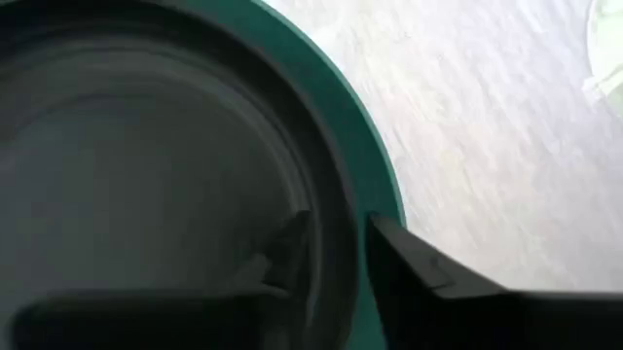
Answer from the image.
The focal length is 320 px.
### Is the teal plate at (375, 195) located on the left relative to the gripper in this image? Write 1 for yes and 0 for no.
0

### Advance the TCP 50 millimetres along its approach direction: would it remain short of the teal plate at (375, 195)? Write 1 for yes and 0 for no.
0

